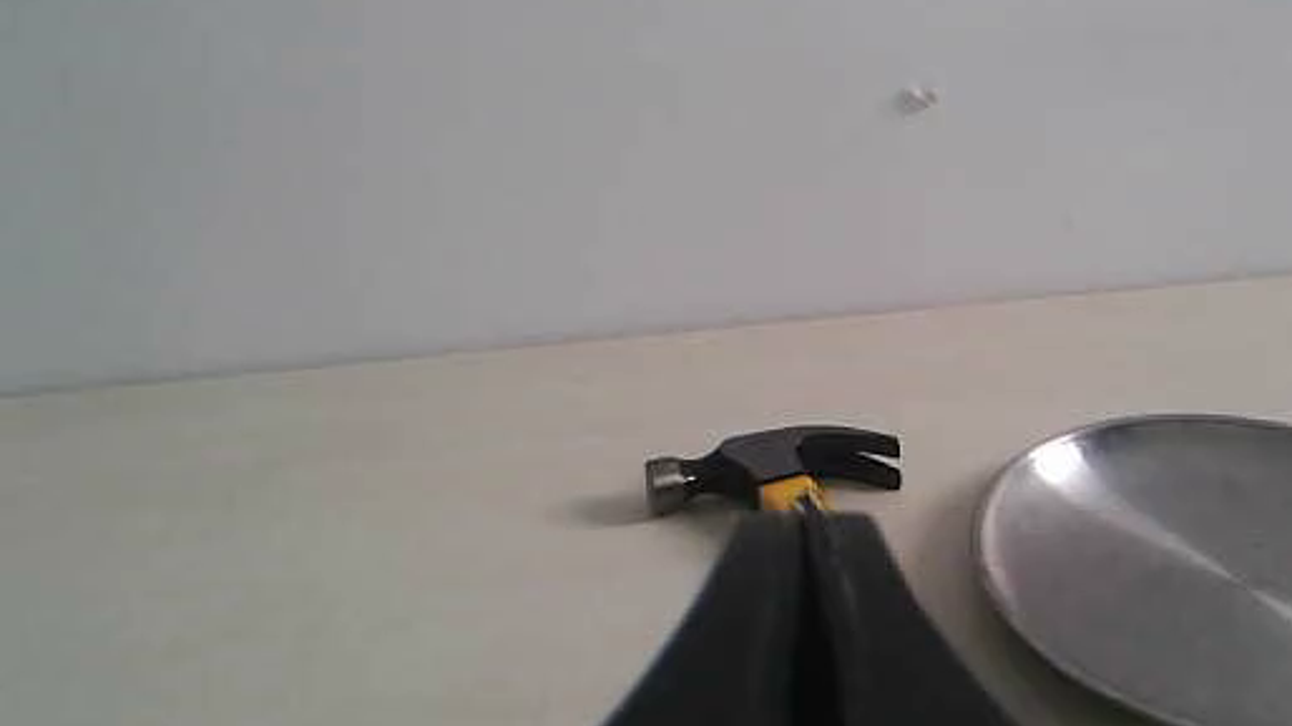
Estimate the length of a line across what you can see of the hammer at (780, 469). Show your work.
Actual size ≈ 10.9 cm
Endpoints: (646, 486), (898, 455)
Apparent size = √((898 - 646)² + (486 - 455)²) = 254 px
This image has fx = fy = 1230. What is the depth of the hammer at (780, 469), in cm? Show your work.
Distance = focal length × actual size / apparent size = 1230 × 10.9 / 254 = 52.8 cm
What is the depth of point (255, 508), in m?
0.541
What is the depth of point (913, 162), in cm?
66.3
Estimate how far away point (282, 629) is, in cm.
46.4
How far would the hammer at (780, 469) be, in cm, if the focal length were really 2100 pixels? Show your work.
Distance = focal length × actual size / apparent size = 2100 × 10.9 / 254 = 90.1 cm
